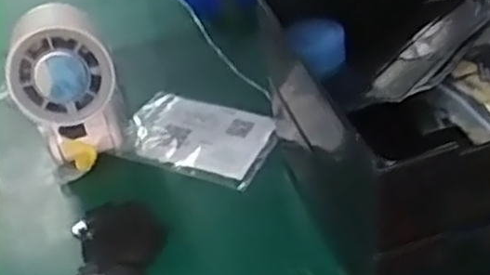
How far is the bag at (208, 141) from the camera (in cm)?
51.0
